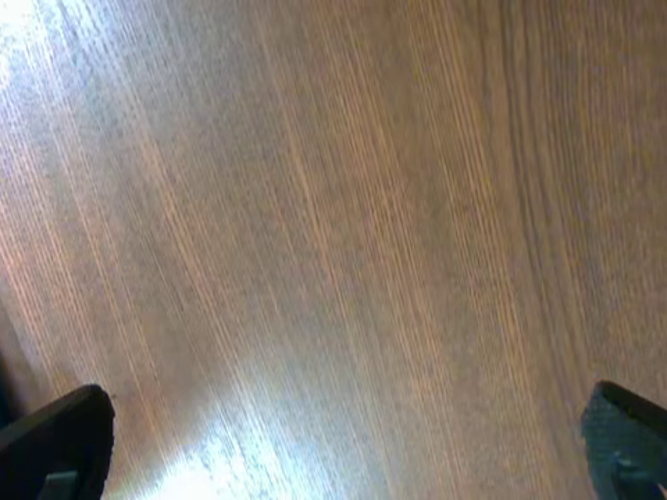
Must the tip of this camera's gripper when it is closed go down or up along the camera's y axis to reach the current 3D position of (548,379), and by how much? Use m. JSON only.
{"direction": "down", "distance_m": 0.040}

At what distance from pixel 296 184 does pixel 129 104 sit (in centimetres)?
9.7

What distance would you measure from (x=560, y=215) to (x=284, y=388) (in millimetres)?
183

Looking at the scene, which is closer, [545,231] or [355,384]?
[545,231]

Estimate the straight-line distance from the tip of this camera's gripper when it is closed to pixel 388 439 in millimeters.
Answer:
191

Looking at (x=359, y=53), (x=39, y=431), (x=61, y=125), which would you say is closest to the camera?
(x=39, y=431)

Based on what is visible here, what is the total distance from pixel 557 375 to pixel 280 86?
21.9cm

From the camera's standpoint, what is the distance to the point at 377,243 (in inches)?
9.60

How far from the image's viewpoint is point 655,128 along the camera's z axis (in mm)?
213

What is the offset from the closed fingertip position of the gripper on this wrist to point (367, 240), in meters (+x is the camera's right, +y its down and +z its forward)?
(0.013, -0.039, 0.149)

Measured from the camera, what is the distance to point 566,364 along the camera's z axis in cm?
24.4

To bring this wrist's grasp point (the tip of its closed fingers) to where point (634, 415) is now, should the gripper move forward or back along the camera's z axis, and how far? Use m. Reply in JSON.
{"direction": "back", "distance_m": 0.024}

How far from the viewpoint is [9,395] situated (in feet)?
0.96

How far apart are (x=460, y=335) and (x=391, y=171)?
99 mm

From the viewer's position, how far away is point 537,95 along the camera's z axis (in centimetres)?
21.8

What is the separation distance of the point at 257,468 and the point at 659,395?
24.1cm

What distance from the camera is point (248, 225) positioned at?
251 millimetres

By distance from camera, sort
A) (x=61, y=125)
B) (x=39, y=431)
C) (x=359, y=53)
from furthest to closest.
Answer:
(x=61, y=125), (x=359, y=53), (x=39, y=431)

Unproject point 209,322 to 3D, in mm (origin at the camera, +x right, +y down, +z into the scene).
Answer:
(-71, 42, 266)

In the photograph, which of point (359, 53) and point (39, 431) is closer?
point (39, 431)

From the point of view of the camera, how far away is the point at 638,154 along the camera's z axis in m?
0.22

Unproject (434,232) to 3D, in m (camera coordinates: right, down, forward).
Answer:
(0.054, -0.009, 0.238)

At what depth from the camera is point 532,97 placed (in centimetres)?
21.8

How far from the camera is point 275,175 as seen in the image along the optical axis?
9.59 inches

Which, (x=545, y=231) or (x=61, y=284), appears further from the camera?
(x=61, y=284)

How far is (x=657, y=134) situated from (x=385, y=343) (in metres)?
0.18

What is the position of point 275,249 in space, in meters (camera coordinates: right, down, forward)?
(-0.031, 0.000, 0.252)
